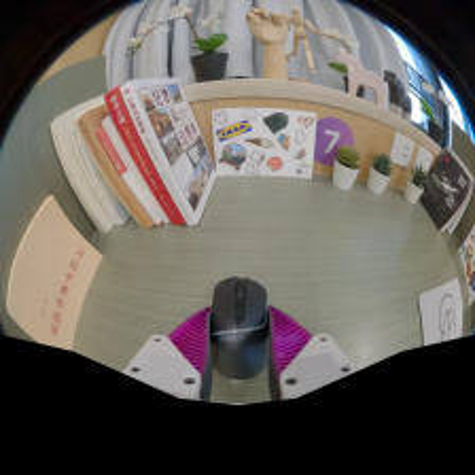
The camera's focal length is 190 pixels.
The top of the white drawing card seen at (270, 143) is 0.137 m above the table.
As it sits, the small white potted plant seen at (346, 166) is 0.087 m tall.
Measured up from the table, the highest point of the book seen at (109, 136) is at 0.186 m.
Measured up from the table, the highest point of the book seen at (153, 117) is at 0.213 m.
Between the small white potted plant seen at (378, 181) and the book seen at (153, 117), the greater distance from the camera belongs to the small white potted plant.
